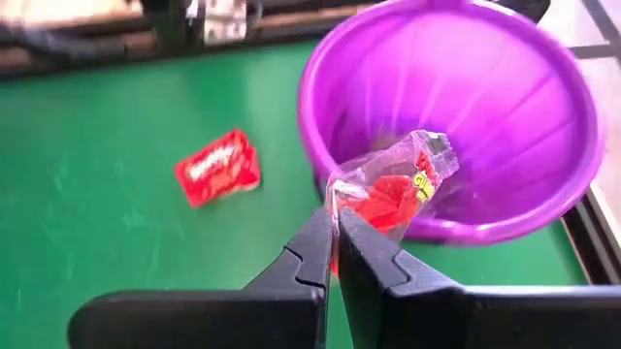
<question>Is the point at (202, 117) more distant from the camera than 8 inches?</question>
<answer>Yes.</answer>
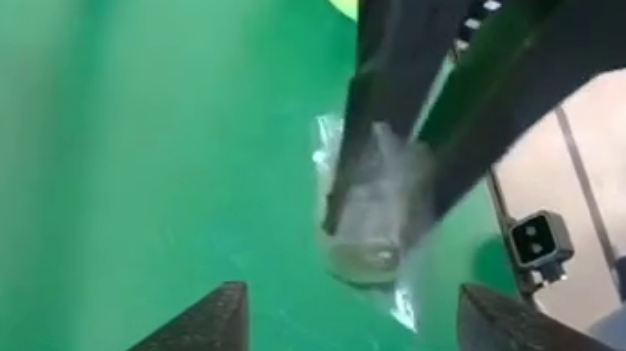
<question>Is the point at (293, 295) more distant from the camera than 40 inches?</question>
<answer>No.</answer>
